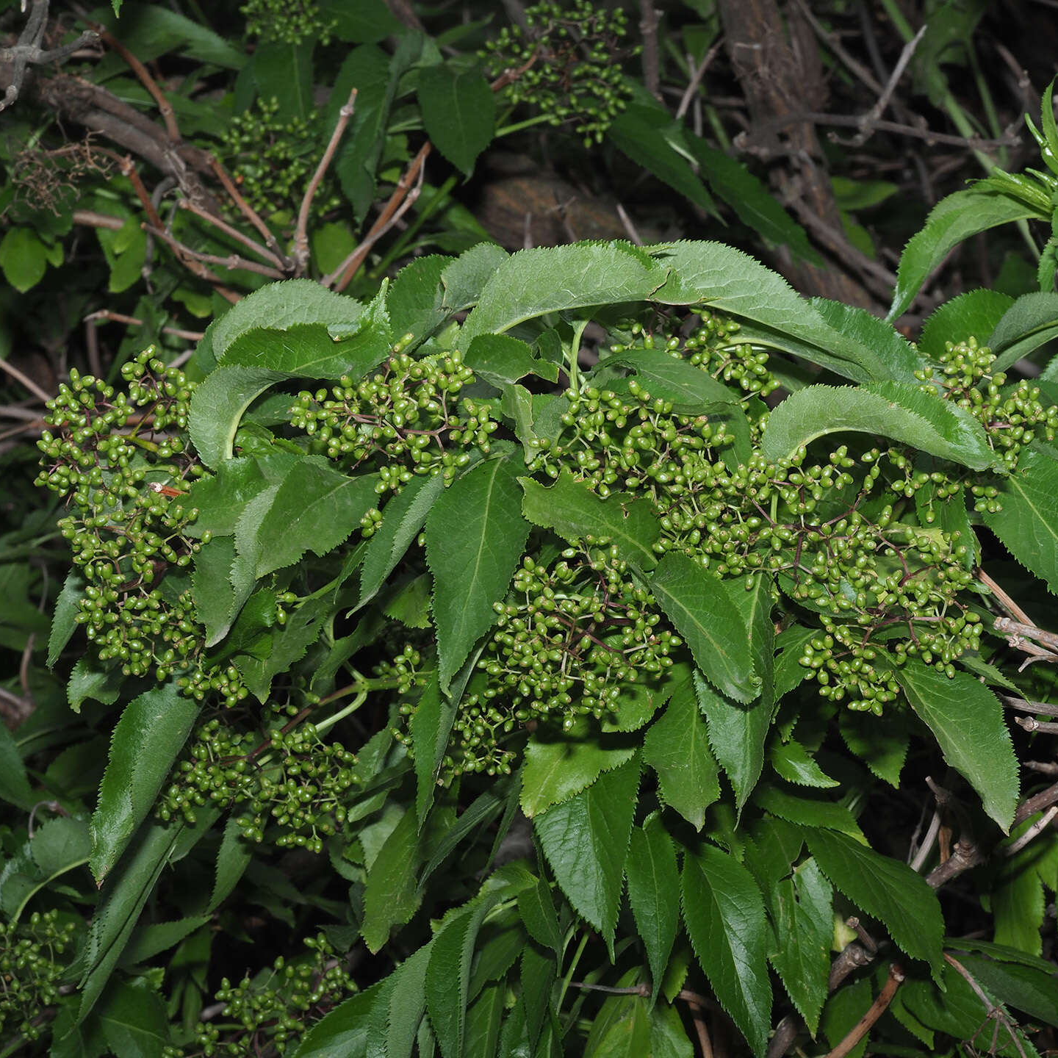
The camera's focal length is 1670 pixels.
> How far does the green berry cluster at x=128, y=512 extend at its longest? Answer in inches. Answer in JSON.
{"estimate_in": 4}
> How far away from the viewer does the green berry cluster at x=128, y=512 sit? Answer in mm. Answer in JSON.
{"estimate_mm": 537}
